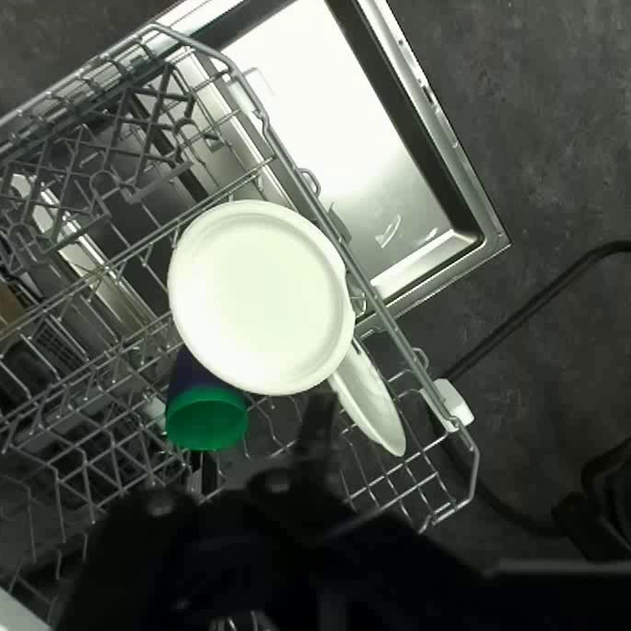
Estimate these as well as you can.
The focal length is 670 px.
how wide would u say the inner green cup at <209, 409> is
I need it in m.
about 0.076 m
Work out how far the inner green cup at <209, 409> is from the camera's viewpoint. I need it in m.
about 0.664 m
